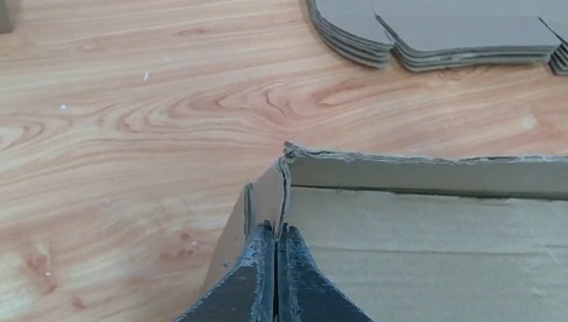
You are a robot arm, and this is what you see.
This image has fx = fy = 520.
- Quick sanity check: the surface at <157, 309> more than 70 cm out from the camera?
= no
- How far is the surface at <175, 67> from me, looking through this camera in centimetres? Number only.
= 40.6
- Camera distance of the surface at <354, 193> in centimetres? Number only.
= 18.9
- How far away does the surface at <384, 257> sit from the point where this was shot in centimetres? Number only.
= 18.2
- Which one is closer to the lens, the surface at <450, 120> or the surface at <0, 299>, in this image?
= surface at <0, 299>
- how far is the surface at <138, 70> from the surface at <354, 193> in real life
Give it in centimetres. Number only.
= 26.0
